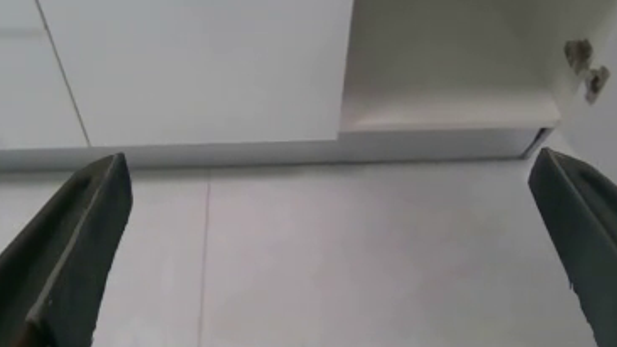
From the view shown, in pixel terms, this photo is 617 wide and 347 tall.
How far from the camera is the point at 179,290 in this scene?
82.3cm

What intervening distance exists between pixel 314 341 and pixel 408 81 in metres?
0.47

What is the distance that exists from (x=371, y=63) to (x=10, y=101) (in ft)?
1.93

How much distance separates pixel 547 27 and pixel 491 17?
7.13 inches

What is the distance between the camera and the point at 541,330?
818mm

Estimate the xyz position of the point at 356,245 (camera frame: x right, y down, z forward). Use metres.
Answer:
(0.077, 0.117, 0.898)

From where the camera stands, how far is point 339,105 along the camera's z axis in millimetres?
852

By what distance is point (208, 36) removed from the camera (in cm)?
73.7

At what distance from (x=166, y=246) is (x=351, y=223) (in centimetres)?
30.3

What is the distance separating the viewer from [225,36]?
74.0 cm

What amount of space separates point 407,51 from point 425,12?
0.454 feet

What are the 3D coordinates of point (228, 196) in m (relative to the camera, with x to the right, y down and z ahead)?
(-0.137, 0.040, 0.950)

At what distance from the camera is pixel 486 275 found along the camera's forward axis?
87.7 centimetres

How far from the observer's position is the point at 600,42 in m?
0.82

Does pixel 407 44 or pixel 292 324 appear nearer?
pixel 292 324

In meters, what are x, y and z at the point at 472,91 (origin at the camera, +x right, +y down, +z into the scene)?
(0.281, -0.139, 0.968)

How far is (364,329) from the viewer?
800 millimetres

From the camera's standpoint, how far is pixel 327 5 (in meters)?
0.72

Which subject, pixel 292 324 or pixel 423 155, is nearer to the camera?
pixel 292 324

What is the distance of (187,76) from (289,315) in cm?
37.2
